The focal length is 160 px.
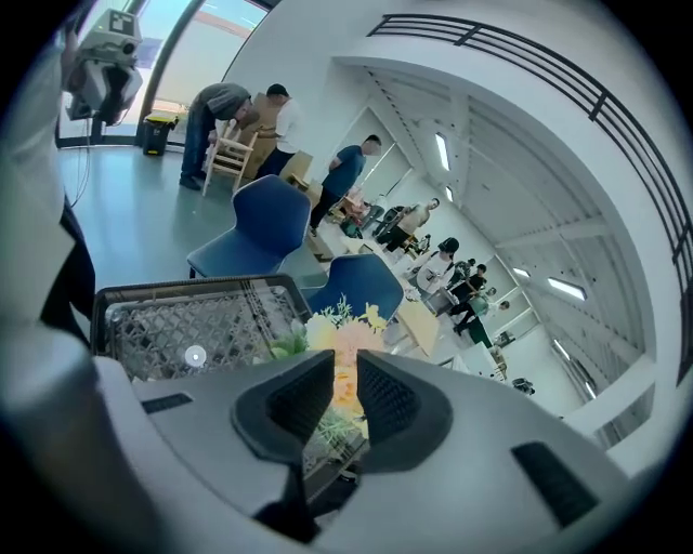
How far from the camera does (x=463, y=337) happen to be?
4.366 m

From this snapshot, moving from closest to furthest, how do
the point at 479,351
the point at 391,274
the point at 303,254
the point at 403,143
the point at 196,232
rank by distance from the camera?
the point at 391,274 < the point at 196,232 < the point at 303,254 < the point at 479,351 < the point at 403,143

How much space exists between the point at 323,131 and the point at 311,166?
74.1 centimetres

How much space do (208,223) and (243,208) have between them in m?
0.940

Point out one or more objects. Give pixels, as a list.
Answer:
- flowers [343,329]

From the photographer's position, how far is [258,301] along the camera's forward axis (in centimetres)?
47.8

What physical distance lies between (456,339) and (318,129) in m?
5.919

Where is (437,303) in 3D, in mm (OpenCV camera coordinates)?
(2112, 716, 3471)

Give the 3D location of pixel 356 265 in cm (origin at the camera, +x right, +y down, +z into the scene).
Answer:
(5.3, -3.7, 85.9)

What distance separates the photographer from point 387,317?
727mm

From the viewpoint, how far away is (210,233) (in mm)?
1248

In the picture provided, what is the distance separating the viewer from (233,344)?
34.4cm

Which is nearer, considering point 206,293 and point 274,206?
point 206,293

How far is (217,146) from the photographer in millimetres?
1087

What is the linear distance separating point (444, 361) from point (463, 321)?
367.3 centimetres

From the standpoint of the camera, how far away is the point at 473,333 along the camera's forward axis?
14.404ft

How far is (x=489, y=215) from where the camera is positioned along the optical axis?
331.4 centimetres

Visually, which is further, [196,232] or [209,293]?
[196,232]
